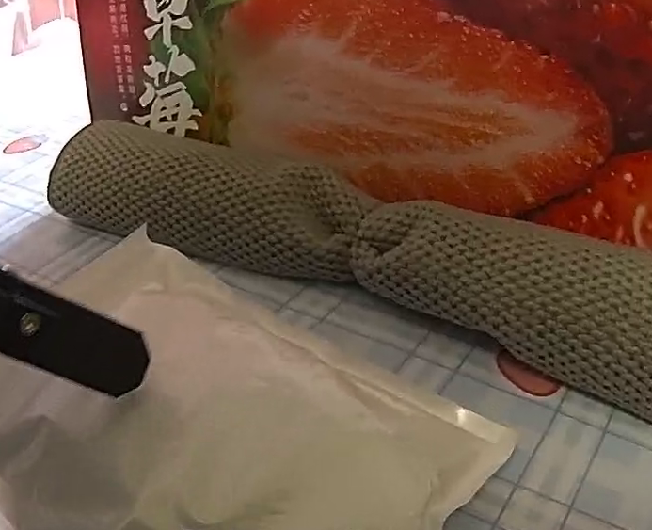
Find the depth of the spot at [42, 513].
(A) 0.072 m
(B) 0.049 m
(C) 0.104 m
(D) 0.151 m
(D) 0.151 m
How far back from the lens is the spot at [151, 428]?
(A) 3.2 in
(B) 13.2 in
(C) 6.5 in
(C) 6.5 in
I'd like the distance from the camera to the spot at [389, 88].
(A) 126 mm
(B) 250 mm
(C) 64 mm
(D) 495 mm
(B) 250 mm
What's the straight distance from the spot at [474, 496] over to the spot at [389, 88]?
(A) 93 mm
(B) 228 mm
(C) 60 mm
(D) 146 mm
(D) 146 mm
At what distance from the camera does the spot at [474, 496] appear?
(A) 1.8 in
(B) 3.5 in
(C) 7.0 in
(C) 7.0 in
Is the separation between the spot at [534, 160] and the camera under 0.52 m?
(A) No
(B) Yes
(B) Yes
